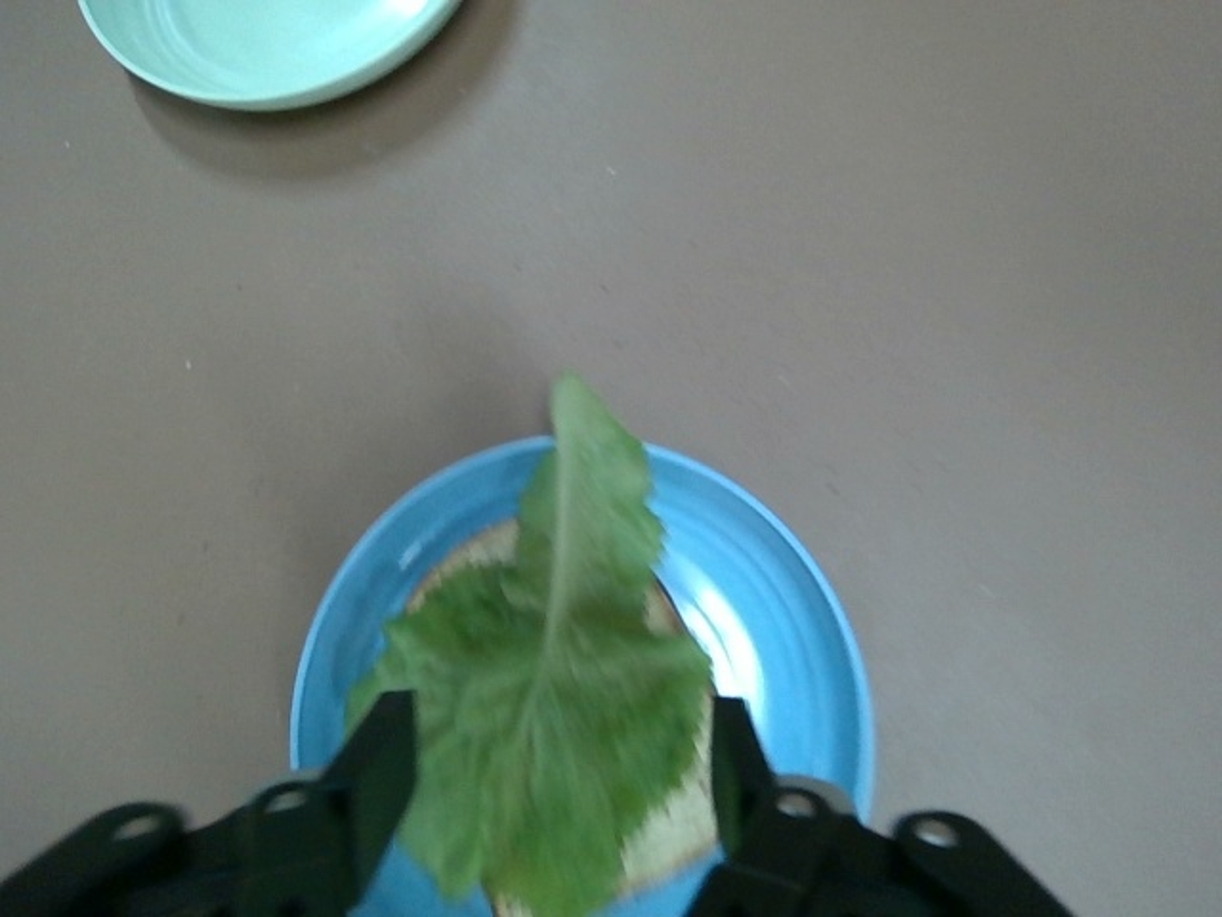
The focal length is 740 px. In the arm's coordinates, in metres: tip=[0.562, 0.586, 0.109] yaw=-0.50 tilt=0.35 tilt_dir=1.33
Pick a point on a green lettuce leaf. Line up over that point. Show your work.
Green lettuce leaf: at (554, 669)
Where the gripper would land: (604, 698)
Gap right in the picture ≈ -0.016 m
Gap up in the picture ≈ 0.010 m
Picture right, in the arm's axes = (cos(yaw), sin(yaw)) = (cos(-0.50), sin(-0.50)) = (0.878, -0.479)
Picture up, in the arm's axes = (-sin(yaw), cos(yaw)) = (0.479, 0.878)
Move = gap right * picture right + gap up * picture up = -0.016 * (0.878, -0.479) + 0.010 * (0.479, 0.878) = (-0.009, 0.016) m
New position = tip + move = (0.562, 0.586) + (-0.009, 0.016) = (0.553, 0.602) m
Distance to move = sqrt((-0.009)^2 + 0.016^2) = 0.018 m
Lined up before moving (within 0.02 m)? 0.018 < 0.02, so yes
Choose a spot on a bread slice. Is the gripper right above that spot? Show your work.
Bread slice: at (669, 851)
Where the gripper would land: (604, 698)
Gap right in the picture ≈ 0.020 m
Gap up in the picture ≈ -0.052 m
Picture right, in the arm's axes = (cos(yaw), sin(yaw)) = (cos(-0.50), sin(-0.50)) = (0.878, -0.479)
Picture up, in the arm's axes = (-sin(yaw), cos(yaw)) = (0.479, 0.878)
Move = gap right * picture right + gap up * picture up = 0.020 * (0.878, -0.479) + (-0.052) * (0.479, 0.878) = (-0.007, -0.055) m
New position = tip + move = (0.562, 0.586) + (-0.007, -0.055) = (0.555, 0.531) m
Distance to move = sqrt((-0.007)^2 + (-0.055)^2) = 0.055 m
Lined up (within 0.02 m)? 0.055 >= 0.02, so no
